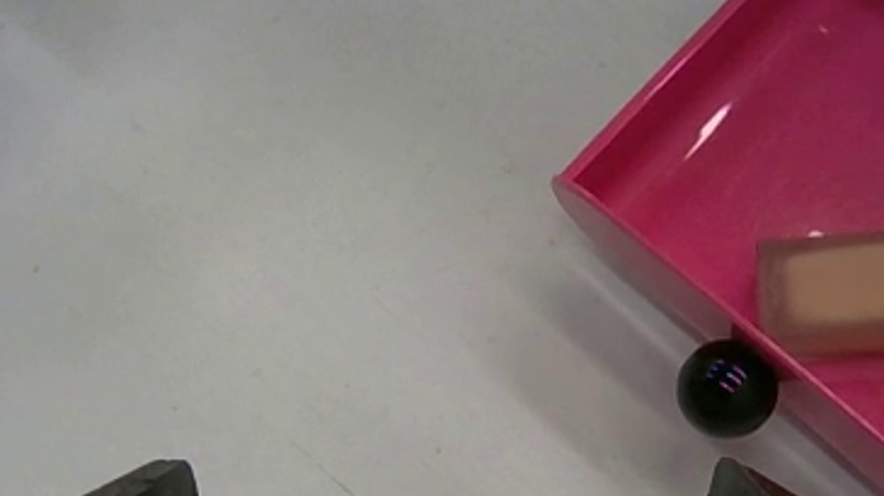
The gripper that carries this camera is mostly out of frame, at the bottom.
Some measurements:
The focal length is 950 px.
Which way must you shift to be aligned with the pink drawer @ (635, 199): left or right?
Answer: Right.
